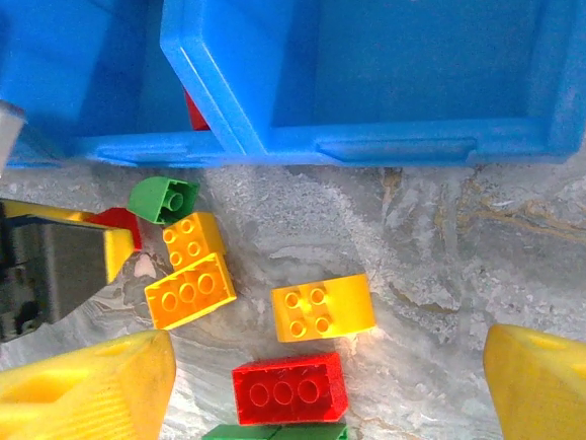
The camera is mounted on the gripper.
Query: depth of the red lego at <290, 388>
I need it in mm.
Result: 224 mm
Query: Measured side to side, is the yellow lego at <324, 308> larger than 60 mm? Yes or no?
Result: no
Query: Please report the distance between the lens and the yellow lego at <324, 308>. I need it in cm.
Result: 22.4 cm
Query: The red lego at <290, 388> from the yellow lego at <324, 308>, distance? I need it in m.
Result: 0.050 m
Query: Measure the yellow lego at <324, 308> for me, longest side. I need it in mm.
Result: 59 mm
